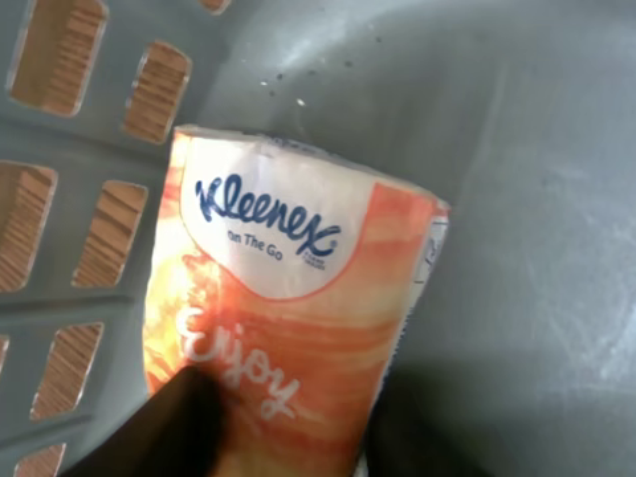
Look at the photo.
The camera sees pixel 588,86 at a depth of 3.5 in.
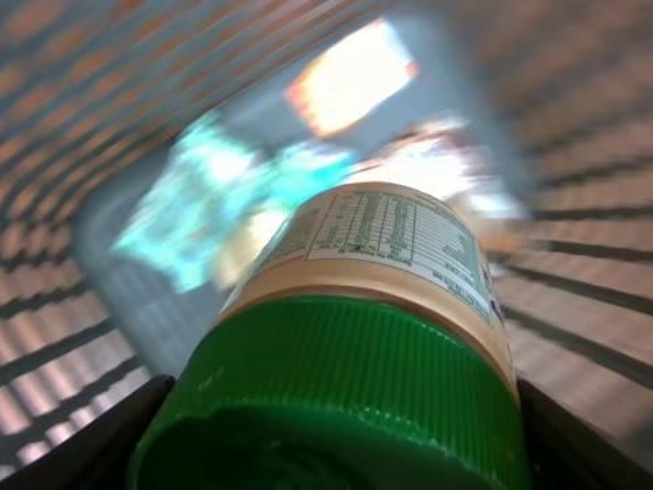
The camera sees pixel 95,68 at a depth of 9.4 in.
